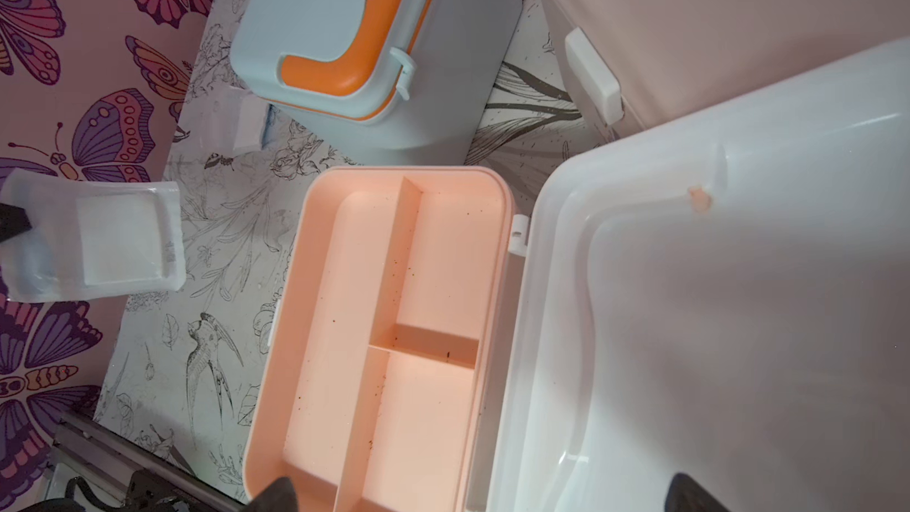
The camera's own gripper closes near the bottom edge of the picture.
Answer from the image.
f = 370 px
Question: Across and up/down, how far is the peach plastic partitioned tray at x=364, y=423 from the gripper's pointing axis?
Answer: left 2.8 inches / down 3.4 inches

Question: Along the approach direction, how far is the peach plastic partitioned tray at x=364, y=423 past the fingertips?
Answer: 4.3 inches

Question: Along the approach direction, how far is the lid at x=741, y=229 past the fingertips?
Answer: 3.2 inches

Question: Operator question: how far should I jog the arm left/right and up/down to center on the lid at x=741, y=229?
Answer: right 4.1 inches / up 1.6 inches

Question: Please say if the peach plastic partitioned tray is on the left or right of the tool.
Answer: left

